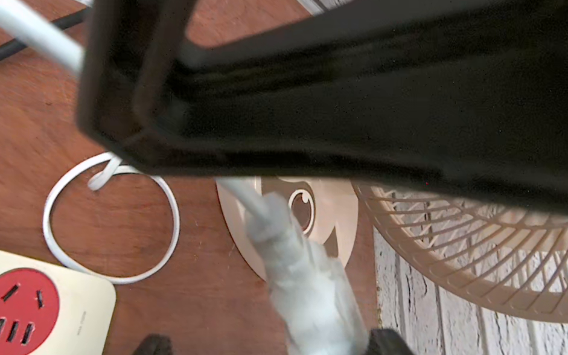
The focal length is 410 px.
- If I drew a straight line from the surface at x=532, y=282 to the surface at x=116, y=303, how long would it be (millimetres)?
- Looks like 247 mm.
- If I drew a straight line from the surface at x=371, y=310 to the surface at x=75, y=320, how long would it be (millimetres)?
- Looks like 364 mm.
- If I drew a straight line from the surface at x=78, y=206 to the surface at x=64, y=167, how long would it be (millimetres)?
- Looks like 23 mm.
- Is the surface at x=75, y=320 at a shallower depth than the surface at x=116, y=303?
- yes
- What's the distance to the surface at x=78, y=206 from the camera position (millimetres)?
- Roughly 246 mm.
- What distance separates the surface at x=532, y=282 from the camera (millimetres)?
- Depth: 248 mm.
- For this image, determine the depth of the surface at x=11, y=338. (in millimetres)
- Around 197 mm.
